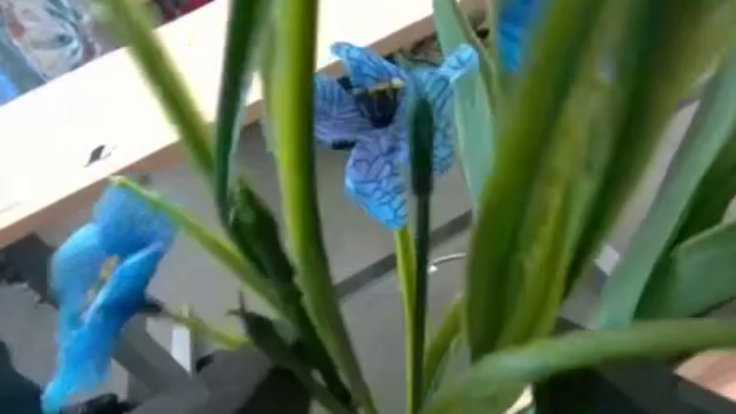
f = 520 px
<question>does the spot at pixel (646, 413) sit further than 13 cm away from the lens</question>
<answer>No.</answer>
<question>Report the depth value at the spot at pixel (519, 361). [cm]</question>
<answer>8.9 cm.</answer>
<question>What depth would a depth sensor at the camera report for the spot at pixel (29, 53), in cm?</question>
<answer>417.9 cm.</answer>
